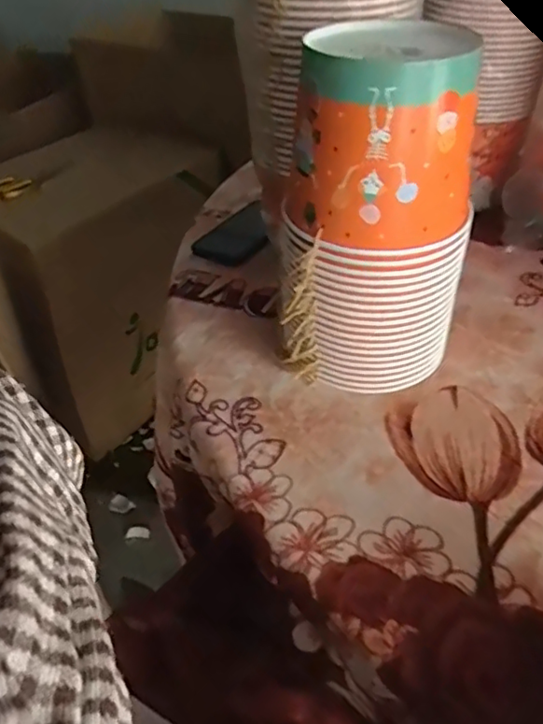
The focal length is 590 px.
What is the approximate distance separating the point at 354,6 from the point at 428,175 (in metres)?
0.198

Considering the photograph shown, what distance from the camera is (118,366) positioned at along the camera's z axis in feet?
5.071

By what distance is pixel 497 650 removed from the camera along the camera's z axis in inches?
14.88

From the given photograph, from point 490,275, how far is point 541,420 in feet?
0.794

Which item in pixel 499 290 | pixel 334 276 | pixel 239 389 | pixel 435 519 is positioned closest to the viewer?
pixel 435 519

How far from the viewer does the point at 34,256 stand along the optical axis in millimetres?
1383

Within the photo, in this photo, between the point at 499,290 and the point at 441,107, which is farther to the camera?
the point at 499,290

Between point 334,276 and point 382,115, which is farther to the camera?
point 334,276

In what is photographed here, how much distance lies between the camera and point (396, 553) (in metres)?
0.428

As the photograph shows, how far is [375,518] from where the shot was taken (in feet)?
1.476

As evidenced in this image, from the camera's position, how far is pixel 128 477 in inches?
59.13

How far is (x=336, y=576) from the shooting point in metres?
0.415

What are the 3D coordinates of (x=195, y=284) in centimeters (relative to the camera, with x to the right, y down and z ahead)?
(-9.2, -9.4, 71.2)

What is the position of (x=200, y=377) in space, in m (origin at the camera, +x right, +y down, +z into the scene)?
(-0.070, 0.016, 0.578)

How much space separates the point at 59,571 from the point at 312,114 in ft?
1.353

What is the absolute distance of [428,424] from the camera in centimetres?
52.2

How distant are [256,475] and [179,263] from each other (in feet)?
1.175

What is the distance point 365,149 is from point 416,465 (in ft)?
0.826

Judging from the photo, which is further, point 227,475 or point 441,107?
point 227,475

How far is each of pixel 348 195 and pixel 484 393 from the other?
23.4cm

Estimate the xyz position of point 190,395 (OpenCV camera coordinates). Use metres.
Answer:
(-0.077, 0.032, 0.561)

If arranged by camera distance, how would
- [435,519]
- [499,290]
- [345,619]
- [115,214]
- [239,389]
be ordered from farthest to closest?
1. [115,214]
2. [499,290]
3. [239,389]
4. [435,519]
5. [345,619]

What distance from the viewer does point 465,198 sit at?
0.467 m
